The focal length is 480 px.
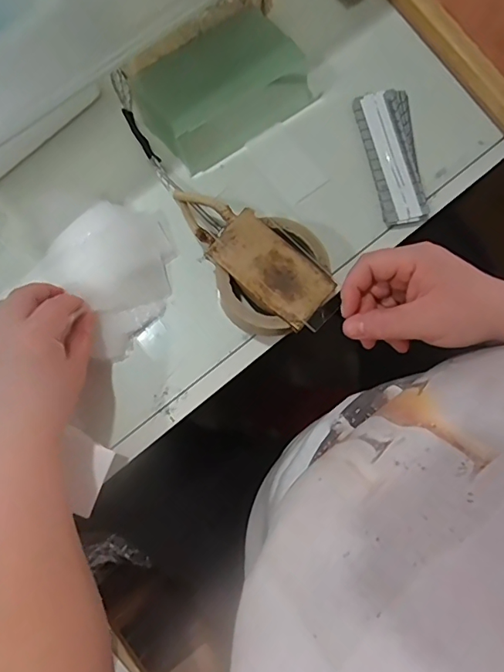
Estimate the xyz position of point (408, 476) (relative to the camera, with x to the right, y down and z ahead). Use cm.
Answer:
(9.1, 8.2, 28.1)

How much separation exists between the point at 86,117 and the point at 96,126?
0.52 inches

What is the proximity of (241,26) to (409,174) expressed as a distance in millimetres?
203

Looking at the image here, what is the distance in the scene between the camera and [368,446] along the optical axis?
0.31 metres

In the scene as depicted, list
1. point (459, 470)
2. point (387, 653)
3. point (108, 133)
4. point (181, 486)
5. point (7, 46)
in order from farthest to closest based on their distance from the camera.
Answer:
point (181, 486) → point (108, 133) → point (7, 46) → point (459, 470) → point (387, 653)

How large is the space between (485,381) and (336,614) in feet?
0.54

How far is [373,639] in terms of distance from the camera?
0.721 ft

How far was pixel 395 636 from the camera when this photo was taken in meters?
0.21

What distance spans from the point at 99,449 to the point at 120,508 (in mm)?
332

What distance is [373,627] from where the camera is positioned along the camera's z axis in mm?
224

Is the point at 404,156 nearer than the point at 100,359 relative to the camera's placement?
No

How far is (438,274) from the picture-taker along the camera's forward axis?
1.070ft

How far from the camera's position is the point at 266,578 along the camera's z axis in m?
0.29

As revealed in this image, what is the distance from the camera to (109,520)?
0.66 meters

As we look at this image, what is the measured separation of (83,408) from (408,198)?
0.34 m

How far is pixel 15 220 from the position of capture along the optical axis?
431mm

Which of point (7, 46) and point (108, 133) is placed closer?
point (7, 46)

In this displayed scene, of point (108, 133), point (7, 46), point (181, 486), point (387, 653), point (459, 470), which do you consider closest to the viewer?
point (387, 653)

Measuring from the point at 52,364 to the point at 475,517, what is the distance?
0.28 meters

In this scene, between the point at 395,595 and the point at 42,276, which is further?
the point at 42,276

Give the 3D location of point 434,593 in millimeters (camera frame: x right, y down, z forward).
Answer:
(82, 116, 219)

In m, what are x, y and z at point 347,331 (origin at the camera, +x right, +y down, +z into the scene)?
(0.069, -0.003, 0.350)

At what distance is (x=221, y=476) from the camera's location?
72.3 centimetres
